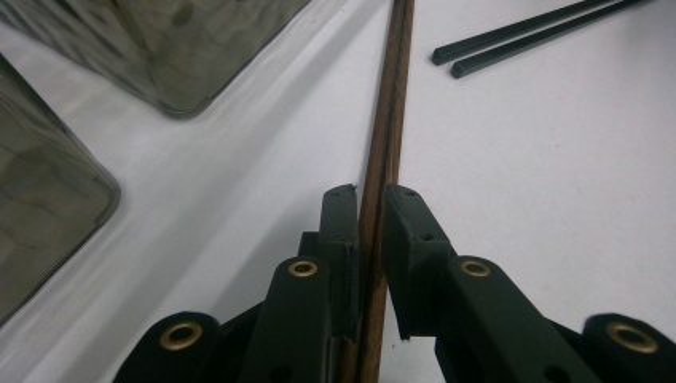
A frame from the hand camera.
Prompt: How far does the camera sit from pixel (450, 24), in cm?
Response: about 17.8cm

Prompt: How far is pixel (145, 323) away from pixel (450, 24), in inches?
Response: about 7.3in

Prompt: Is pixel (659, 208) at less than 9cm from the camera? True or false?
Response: false

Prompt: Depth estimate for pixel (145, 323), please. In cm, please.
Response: about 10.1cm

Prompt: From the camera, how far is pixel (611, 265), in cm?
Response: about 13.2cm

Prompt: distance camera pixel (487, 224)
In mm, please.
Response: about 131mm

